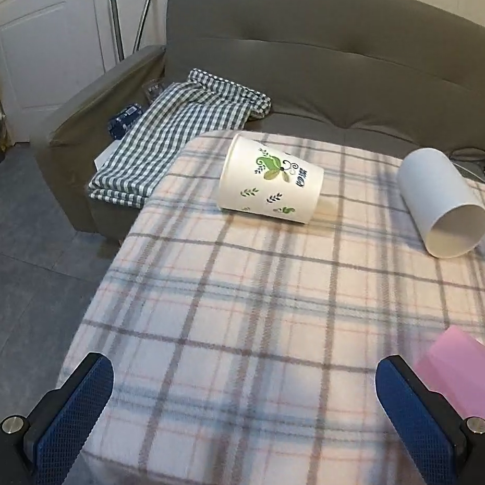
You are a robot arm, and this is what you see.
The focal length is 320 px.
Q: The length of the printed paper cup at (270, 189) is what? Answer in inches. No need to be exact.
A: Estimated 3 inches.
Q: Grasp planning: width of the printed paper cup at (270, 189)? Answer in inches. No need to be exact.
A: My estimate is 2 inches.
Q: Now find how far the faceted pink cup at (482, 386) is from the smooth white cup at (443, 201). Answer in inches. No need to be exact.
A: Looks like 7 inches.
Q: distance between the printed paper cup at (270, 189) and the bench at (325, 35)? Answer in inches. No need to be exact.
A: Roughly 30 inches in a straight line.
